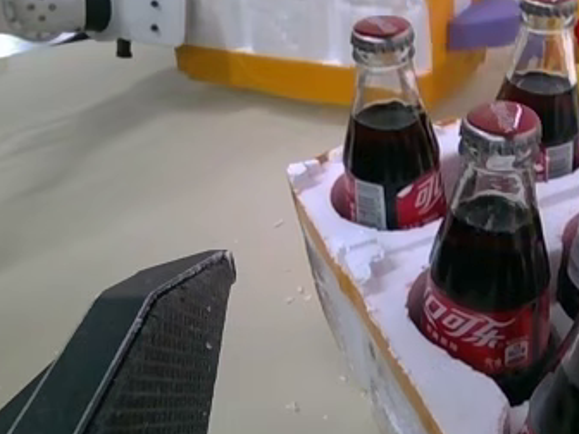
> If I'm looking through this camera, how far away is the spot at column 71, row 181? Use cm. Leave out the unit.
56.7
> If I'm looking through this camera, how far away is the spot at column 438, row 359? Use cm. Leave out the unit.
25.0
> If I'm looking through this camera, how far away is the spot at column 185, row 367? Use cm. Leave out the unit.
8.2
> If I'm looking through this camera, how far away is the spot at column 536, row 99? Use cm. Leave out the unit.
33.8
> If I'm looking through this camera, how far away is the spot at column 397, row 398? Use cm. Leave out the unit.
27.1
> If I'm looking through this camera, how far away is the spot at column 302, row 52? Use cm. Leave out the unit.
58.4
